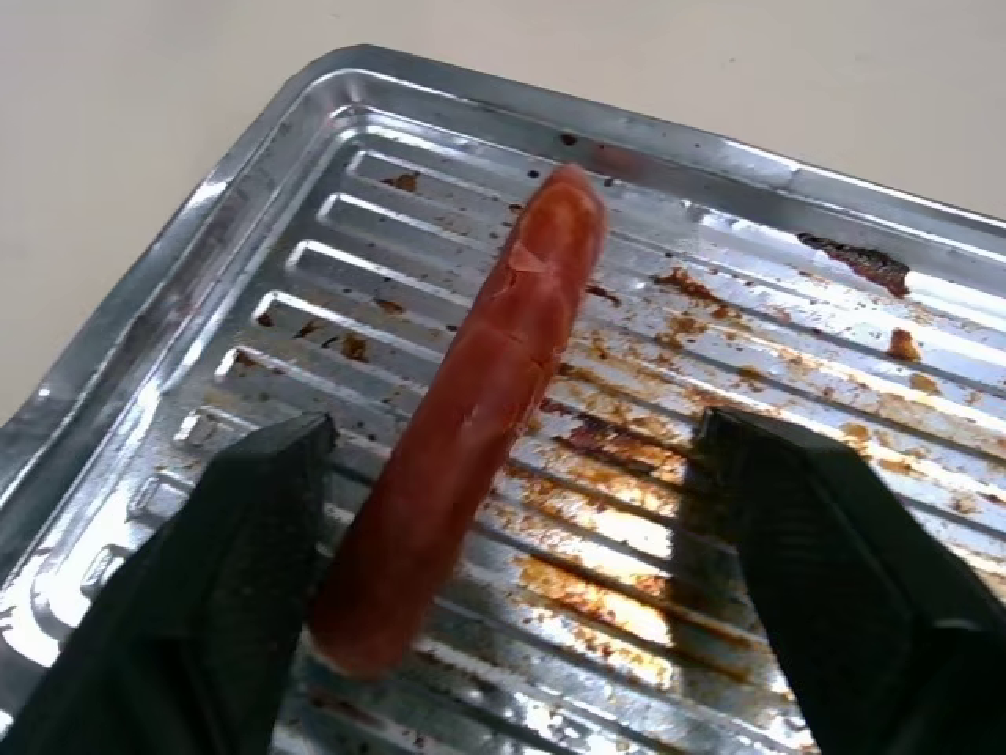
The physical length of the small dark red sausage comes to roughly 10 cm.
The distance from the camera to the small dark red sausage comes out to 10 cm.
In this image, the depth of the shiny ridged tray is roughly 12 cm.
